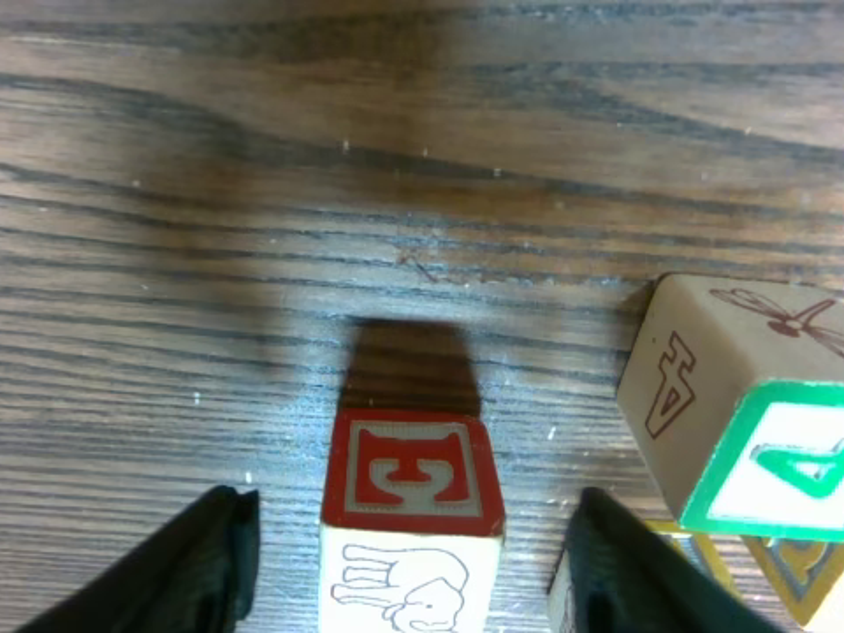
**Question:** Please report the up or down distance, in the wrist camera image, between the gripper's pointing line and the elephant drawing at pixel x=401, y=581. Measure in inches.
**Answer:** The vertical component of the elephant drawing at pixel x=401, y=581's offset from the gripper axis, in the wrist image, is 0.3 inches down.

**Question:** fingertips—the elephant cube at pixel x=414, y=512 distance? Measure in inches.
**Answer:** The separation between the fingertips and the elephant cube at pixel x=414, y=512 measures 0.2 inches.

